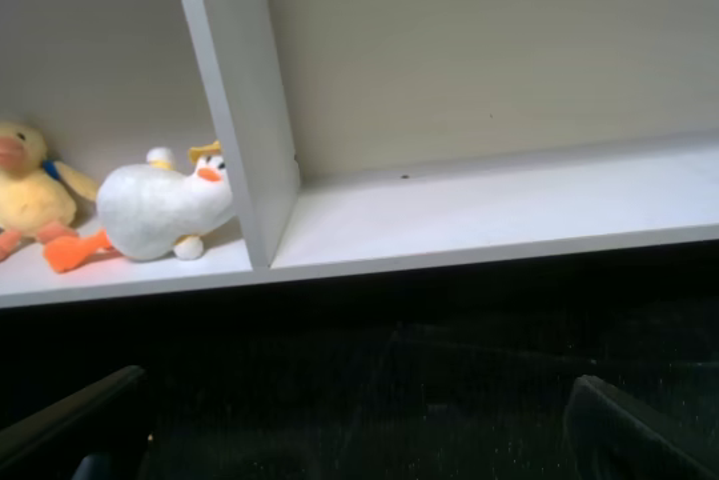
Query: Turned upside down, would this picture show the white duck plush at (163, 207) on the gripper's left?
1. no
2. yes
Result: 1
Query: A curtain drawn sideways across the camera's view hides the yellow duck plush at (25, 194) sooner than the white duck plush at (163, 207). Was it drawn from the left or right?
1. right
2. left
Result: 2
